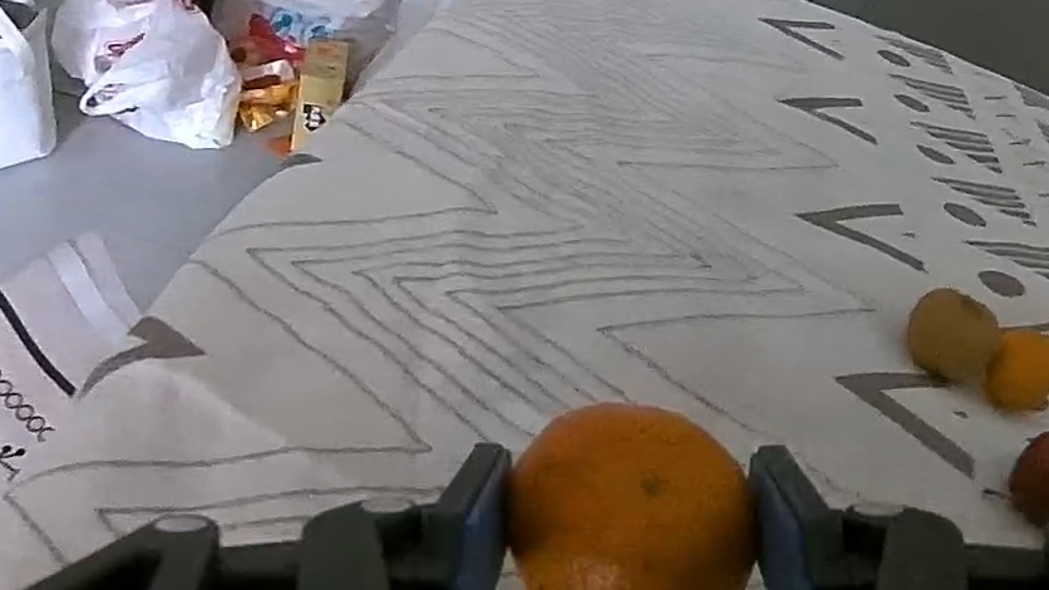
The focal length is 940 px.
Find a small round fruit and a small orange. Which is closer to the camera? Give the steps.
Small round fruit: pixel (955, 334), depth ≈ 26.2 cm
Small orange: pixel (628, 509), depth ≈ 12.9 cm
Comparison: 12.9 < 26.2
Closer to the camera: small orange
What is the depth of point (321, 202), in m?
0.245
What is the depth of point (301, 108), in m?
1.444
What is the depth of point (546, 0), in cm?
39.8
